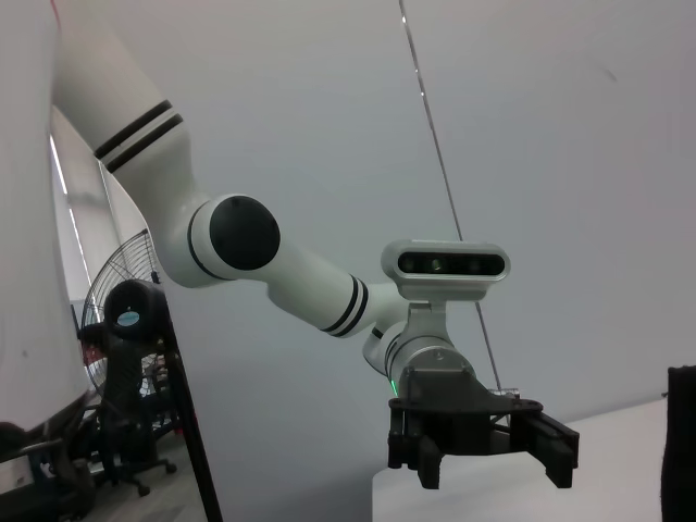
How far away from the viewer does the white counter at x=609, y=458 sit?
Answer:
Roughly 72.7 centimeters
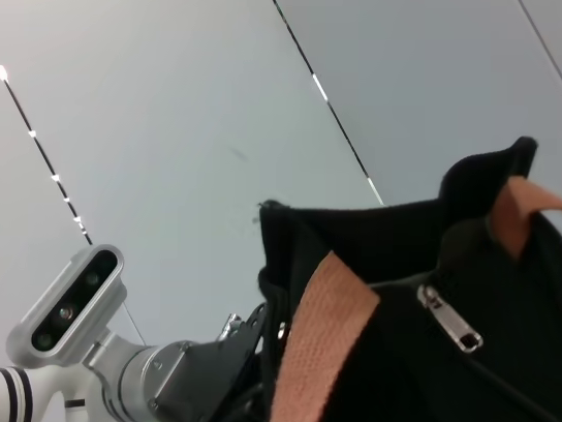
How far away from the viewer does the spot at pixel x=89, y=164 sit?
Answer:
Roughly 81.8 centimeters
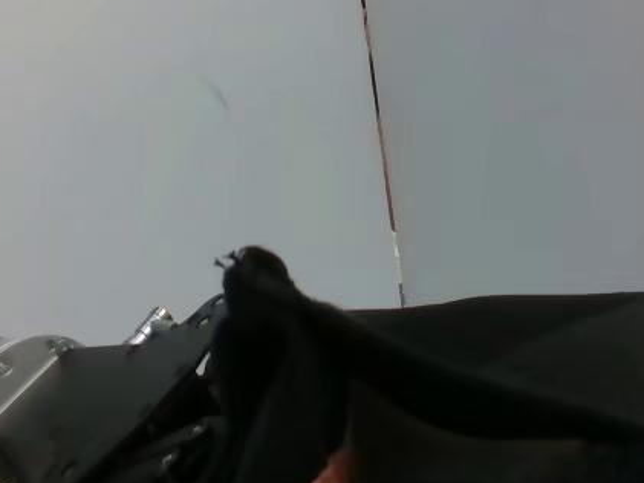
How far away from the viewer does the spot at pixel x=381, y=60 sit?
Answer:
Roughly 89.2 centimeters
